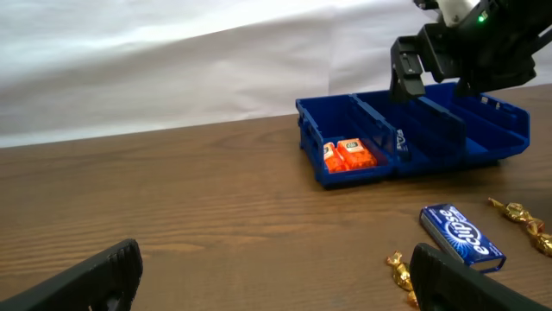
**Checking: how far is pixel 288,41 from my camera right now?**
54.6 cm

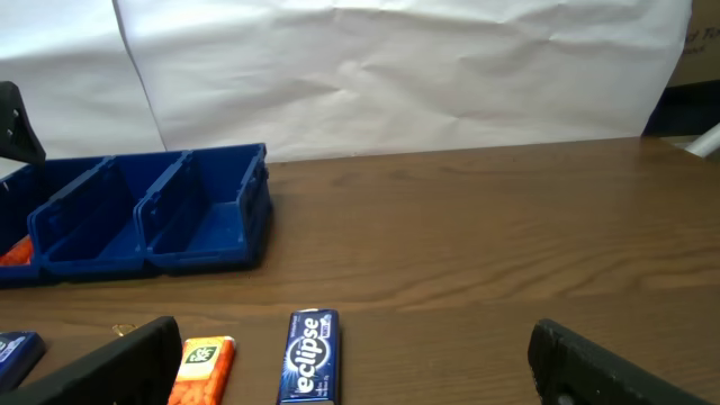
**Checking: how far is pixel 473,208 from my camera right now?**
46.4 cm

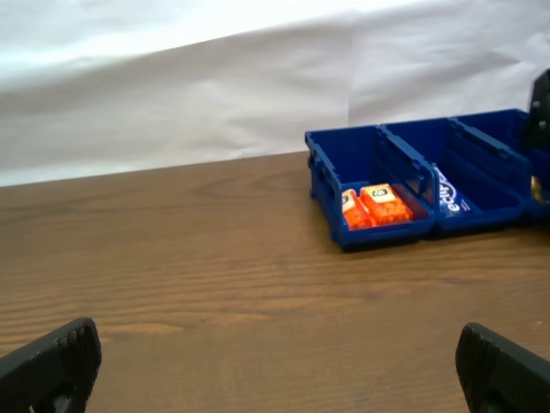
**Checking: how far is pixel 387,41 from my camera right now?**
55.4 cm

